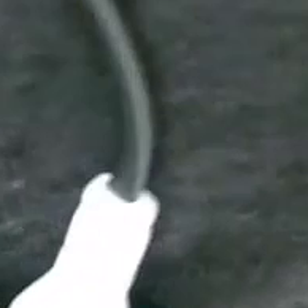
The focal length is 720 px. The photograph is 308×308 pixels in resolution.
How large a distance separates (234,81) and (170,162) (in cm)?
1.4

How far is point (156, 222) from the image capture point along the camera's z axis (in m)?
0.10

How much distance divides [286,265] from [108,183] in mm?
33

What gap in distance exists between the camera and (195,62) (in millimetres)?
82

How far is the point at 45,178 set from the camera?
91 mm

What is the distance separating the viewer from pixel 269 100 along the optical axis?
0.09m

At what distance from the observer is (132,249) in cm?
9.8

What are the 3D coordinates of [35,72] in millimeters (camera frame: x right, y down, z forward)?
(-13, -9, 79)

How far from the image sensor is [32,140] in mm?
86

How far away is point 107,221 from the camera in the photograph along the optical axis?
9.5 cm

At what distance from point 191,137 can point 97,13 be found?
0.071ft

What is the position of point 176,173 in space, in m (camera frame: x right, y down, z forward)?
(0.003, 0.003, 0.094)

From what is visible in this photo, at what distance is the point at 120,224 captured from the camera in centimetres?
9.5
